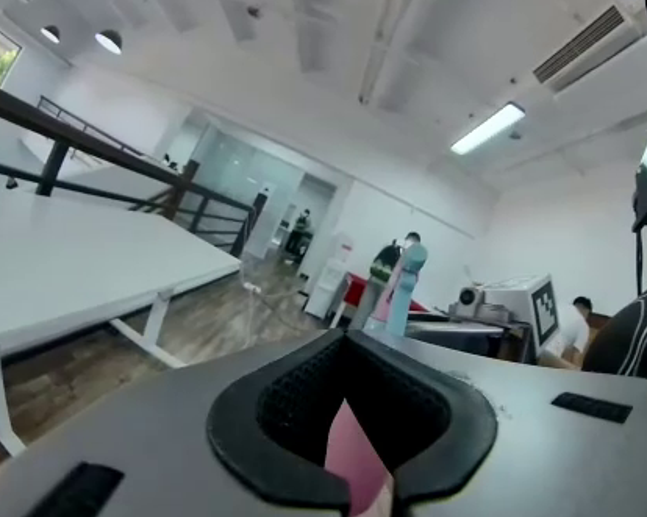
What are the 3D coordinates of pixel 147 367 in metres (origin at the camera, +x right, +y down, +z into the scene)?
(-1.032, 0.683, 1.208)

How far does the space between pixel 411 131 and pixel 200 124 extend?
17.471 ft

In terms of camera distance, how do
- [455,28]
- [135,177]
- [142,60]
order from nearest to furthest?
[455,28] → [135,177] → [142,60]

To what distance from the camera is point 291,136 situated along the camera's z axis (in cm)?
380.6

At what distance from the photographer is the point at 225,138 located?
5.772 m

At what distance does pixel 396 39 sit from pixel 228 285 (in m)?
3.967

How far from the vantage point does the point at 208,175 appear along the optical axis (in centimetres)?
590.9

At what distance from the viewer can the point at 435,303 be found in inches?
161.49

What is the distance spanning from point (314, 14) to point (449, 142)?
3.141m

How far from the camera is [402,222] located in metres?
3.959

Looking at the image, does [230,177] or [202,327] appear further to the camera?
[230,177]

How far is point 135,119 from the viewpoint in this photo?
12.059ft

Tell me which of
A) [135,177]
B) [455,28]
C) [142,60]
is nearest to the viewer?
[455,28]

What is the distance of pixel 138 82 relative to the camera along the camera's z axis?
11.729ft

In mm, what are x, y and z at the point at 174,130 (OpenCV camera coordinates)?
(-3139, -2511, 3963)

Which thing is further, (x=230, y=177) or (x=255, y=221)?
(x=230, y=177)

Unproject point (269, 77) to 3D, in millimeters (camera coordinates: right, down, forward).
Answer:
(-1101, -3439, 3661)

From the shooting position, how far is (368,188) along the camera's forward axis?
390.4cm

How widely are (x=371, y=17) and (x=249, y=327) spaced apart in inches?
158.25

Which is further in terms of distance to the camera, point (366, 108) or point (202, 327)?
point (366, 108)

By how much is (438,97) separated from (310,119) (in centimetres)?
224.2

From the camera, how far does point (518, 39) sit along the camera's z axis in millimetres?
1308

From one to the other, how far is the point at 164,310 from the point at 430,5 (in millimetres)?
3631
